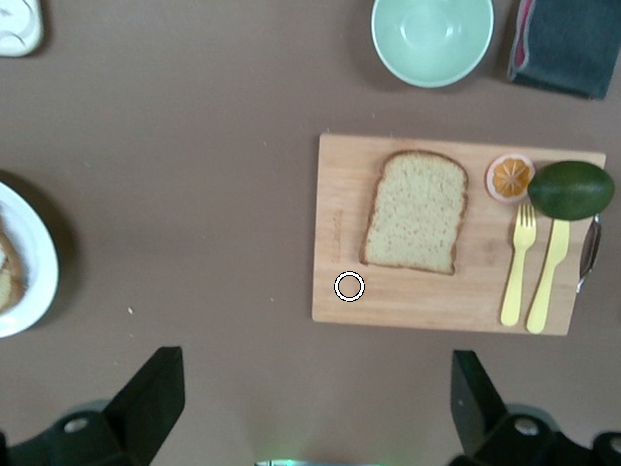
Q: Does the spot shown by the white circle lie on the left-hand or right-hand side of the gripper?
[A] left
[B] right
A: B
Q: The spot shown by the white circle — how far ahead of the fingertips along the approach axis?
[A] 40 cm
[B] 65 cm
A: A
